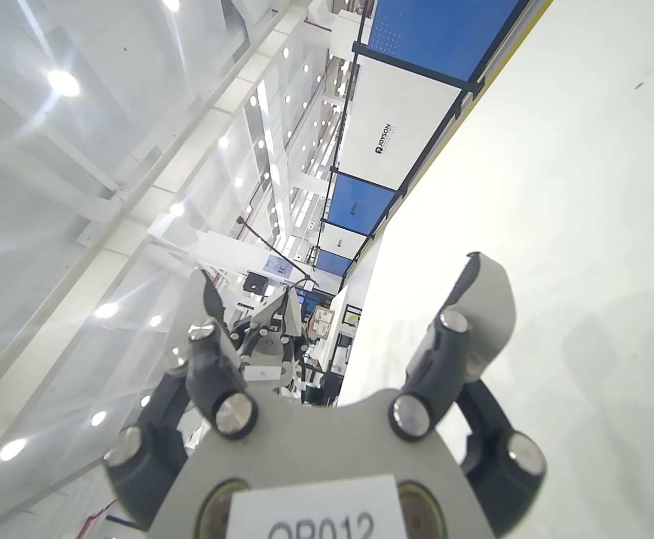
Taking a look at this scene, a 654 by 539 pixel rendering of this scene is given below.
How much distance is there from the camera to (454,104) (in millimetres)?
2031

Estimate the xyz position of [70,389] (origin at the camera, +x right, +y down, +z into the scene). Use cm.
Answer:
(-417.8, 213.1, 355.9)

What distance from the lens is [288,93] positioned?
6.135m

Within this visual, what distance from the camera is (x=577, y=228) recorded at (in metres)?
0.144

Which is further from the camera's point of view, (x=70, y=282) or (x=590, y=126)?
(x=70, y=282)

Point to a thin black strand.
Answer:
(269,245)

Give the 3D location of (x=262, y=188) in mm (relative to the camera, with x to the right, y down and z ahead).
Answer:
(-1935, -1929, 6498)

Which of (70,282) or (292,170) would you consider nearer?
(70,282)

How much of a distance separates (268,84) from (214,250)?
13.056 ft

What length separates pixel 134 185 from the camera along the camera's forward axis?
13.028 ft

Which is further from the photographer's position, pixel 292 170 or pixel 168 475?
pixel 292 170

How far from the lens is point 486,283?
0.083 m

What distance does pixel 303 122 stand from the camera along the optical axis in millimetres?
6364

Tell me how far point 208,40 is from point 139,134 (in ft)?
7.751

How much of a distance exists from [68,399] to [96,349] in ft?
2.521

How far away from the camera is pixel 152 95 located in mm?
3884

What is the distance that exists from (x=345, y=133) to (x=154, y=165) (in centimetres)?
374.7

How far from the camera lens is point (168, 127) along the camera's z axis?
4295 millimetres
